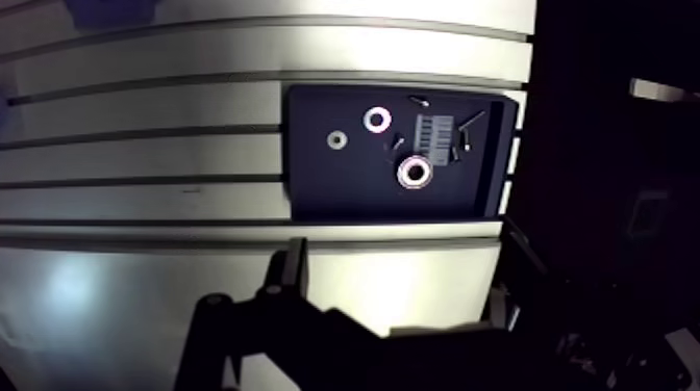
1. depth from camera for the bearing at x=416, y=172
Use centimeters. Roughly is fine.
38cm
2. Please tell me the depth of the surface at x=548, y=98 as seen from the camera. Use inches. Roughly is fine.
51in
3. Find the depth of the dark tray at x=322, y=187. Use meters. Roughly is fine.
0.38m
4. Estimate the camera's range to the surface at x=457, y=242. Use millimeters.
426mm
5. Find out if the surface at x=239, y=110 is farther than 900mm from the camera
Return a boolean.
false
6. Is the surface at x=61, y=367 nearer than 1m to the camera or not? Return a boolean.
true
